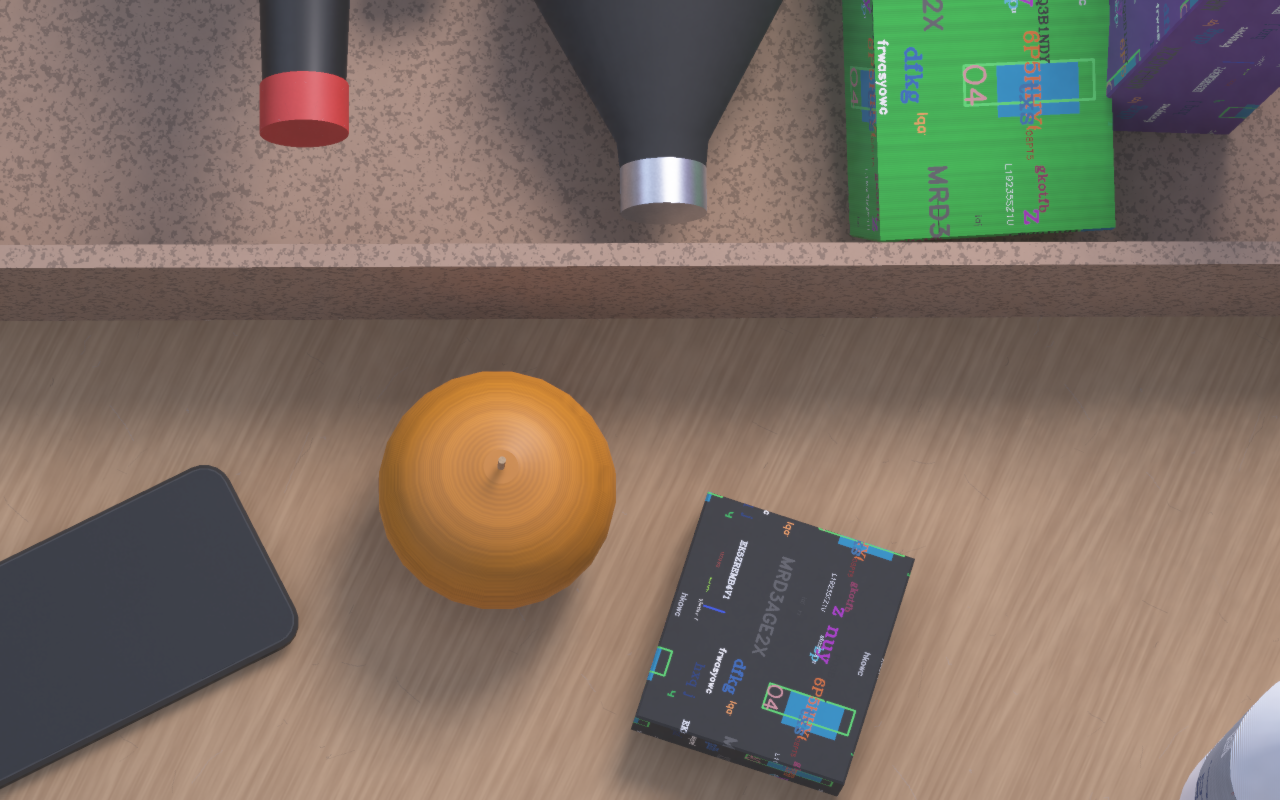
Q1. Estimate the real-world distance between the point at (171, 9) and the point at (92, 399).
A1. 0.5 feet.

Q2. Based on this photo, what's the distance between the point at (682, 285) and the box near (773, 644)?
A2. 0.4 feet.

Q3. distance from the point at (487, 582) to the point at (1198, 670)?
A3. 0.8 feet.

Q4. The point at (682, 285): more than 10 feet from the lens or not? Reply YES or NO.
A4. NO.

